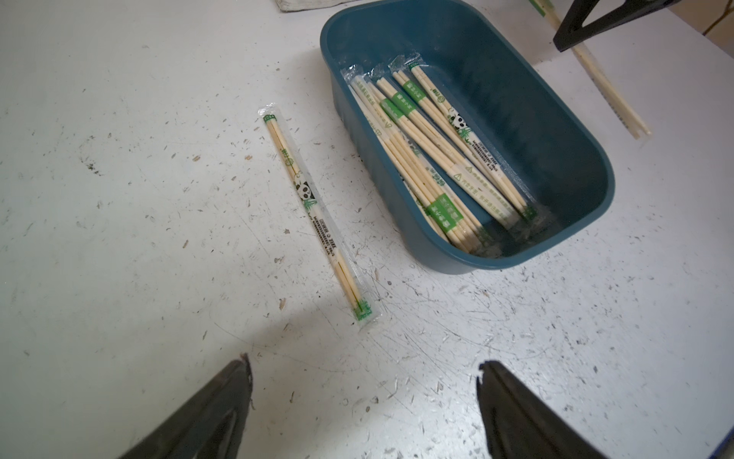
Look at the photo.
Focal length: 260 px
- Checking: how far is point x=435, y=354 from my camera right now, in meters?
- 0.191 m
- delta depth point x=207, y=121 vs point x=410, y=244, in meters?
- 0.043 m
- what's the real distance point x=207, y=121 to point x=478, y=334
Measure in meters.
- 0.303 m
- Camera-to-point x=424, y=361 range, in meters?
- 0.189 m
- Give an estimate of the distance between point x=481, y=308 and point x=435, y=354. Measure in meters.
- 0.052 m
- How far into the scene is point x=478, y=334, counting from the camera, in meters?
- 0.199 m
